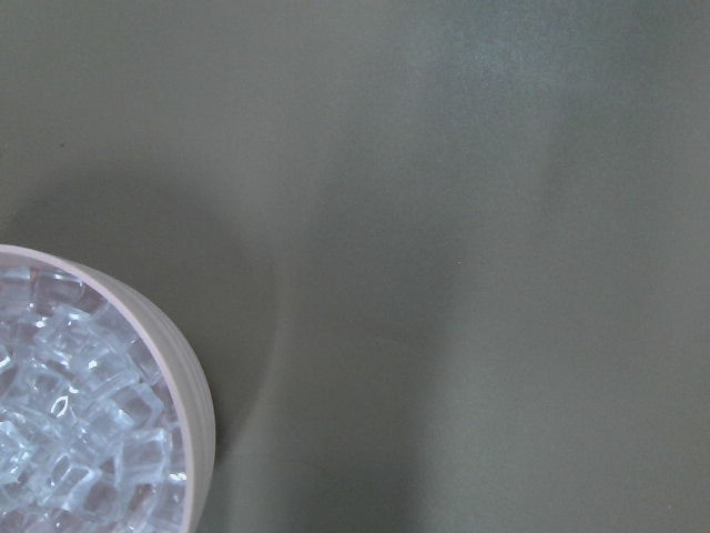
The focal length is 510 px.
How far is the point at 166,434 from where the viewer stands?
0.265 metres

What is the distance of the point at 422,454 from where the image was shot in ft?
0.980

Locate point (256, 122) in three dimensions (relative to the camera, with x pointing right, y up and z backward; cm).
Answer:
(-6.1, 8.7, -31.4)

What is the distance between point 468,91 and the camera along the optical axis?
0.296m

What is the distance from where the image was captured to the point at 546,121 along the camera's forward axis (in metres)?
0.289

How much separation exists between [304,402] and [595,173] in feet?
0.698

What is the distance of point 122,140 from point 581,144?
0.278 meters

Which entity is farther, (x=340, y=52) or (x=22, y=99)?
(x=22, y=99)

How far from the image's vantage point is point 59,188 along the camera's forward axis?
333 mm

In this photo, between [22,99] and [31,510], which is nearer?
[31,510]

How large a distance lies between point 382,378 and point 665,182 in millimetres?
191

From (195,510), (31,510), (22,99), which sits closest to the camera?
(195,510)

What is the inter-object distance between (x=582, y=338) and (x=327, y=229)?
0.158 meters

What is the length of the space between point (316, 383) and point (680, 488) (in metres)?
0.209

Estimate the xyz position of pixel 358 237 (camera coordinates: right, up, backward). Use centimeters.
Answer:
(0.1, 1.6, -30.5)

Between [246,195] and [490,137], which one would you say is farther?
[246,195]

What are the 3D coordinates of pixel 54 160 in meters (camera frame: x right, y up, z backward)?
(-0.197, 0.068, -0.334)

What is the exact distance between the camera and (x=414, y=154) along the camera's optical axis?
0.300 meters

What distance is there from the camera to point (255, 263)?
0.314 metres

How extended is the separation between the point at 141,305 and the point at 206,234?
8.5cm

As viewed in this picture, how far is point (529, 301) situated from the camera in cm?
29.0

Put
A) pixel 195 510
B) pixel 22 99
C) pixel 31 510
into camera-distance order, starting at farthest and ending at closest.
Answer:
pixel 22 99 > pixel 31 510 > pixel 195 510

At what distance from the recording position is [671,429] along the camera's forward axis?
0.916 ft
